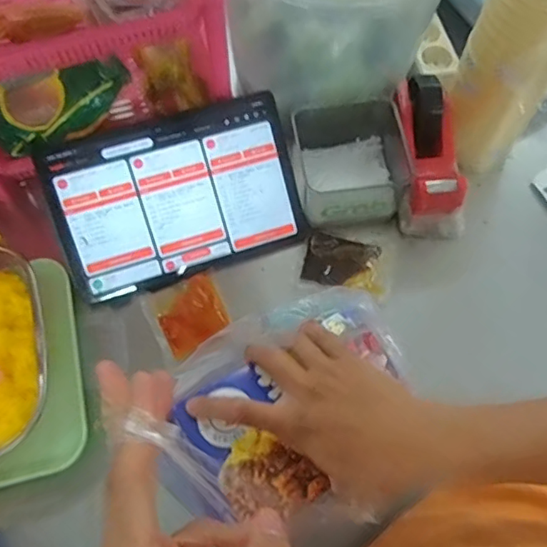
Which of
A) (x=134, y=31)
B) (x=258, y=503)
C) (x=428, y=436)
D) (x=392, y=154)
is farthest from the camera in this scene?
(x=392, y=154)

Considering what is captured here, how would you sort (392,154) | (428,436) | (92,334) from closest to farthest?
(428,436), (92,334), (392,154)

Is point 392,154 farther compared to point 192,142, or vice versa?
point 392,154

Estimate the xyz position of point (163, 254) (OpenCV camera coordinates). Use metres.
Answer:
(-0.117, -0.020, 0.597)

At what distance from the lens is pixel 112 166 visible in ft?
1.873

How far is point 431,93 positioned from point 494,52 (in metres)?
0.076

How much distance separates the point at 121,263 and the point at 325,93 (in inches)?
11.16

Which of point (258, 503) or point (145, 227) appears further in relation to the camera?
point (145, 227)

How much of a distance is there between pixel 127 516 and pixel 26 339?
1.172ft

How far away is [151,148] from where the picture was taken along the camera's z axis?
1.886 ft

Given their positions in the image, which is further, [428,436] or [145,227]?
[145,227]

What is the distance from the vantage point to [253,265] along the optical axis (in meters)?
0.612

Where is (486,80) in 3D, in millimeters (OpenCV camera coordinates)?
(214, -194, 562)

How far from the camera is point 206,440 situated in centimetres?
39.9

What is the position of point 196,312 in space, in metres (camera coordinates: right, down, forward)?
(-0.082, 0.041, 0.592)

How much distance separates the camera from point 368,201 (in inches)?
23.36

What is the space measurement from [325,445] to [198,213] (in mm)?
311

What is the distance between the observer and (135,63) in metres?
0.690

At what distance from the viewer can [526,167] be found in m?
0.678

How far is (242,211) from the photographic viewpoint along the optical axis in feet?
1.995

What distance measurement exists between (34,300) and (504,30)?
508 mm

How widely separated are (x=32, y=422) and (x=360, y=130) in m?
0.474

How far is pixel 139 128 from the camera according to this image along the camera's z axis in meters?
0.590
